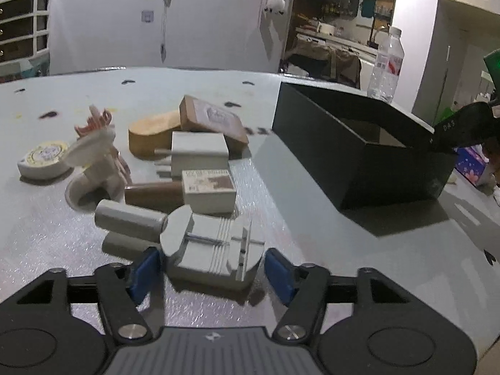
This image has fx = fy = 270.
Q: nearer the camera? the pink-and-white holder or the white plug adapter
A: the pink-and-white holder
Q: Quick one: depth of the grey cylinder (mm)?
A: 162 mm
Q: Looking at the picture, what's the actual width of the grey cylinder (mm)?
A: 19 mm
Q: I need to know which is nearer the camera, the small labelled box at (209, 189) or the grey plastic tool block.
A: the grey plastic tool block
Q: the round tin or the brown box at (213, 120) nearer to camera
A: the round tin
